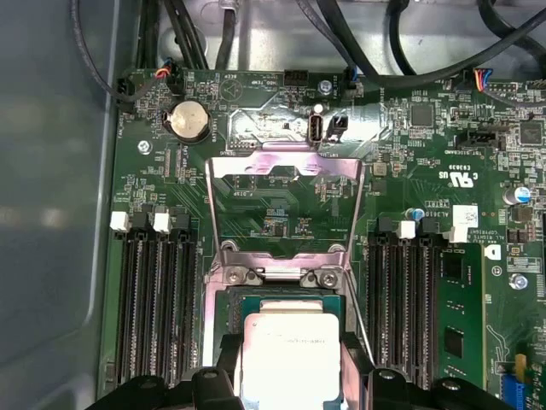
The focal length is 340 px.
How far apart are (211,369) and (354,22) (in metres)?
0.198

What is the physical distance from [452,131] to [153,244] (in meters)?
0.166

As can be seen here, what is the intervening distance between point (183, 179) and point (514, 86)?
0.603ft

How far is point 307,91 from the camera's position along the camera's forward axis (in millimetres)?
182

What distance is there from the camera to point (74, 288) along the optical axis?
15.2 cm

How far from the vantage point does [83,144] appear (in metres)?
0.154

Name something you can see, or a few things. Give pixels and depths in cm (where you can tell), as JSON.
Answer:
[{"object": "cpu cover", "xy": [286, 163]}, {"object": "board", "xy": [257, 120], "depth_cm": 18.0}]

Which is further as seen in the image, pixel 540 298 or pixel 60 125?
pixel 540 298

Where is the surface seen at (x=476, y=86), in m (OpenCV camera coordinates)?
(0.101, -0.060, 0.165)

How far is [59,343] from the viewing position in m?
0.141

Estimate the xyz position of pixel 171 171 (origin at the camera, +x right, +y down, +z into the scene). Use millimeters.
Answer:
(-52, -20, 178)

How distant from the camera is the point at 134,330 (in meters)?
0.169

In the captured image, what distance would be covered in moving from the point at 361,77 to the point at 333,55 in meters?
0.027

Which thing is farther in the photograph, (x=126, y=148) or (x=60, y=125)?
(x=126, y=148)

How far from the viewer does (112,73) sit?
6.89 inches

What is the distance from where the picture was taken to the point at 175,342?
0.168 m

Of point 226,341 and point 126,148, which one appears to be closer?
point 226,341

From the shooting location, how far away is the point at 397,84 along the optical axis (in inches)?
6.68
